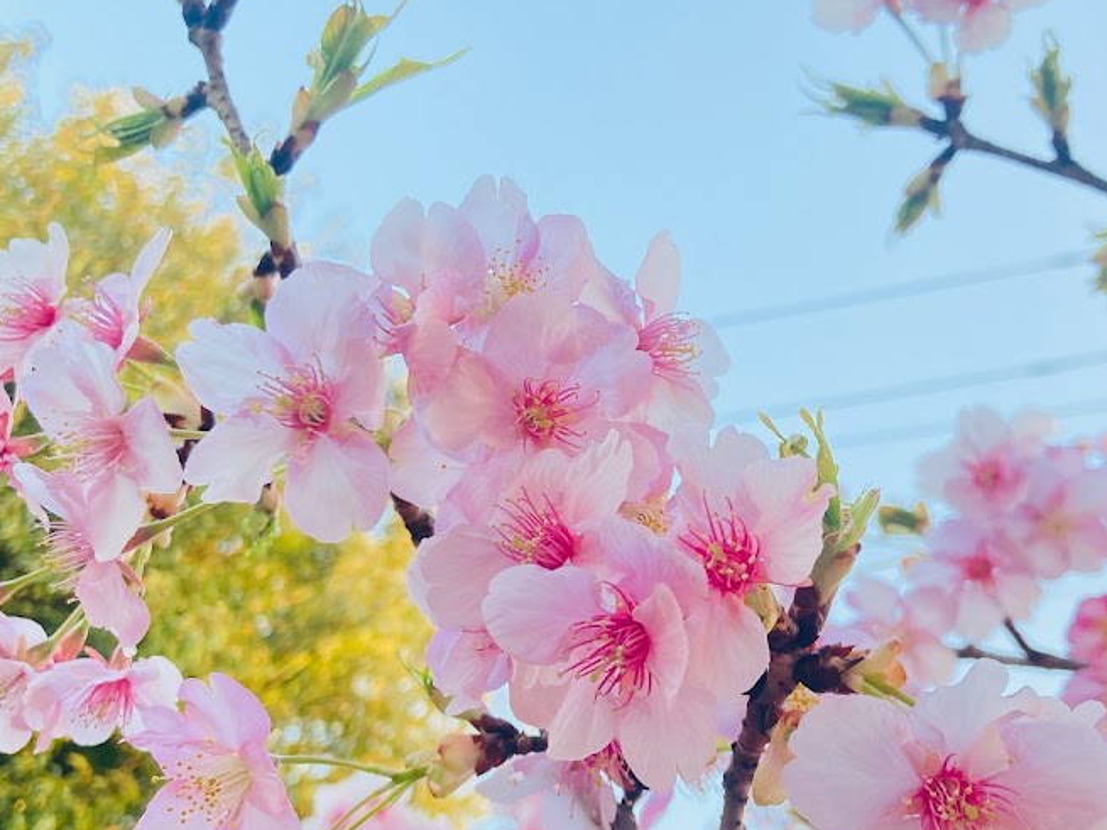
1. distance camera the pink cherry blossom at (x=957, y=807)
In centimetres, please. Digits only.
12.8
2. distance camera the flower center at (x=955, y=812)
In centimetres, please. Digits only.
12.8
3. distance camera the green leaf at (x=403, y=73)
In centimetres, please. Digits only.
17.8
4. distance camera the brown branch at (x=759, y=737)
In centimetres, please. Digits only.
13.6
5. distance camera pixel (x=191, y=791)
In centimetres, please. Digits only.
16.2
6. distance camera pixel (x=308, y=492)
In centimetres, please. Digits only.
15.0
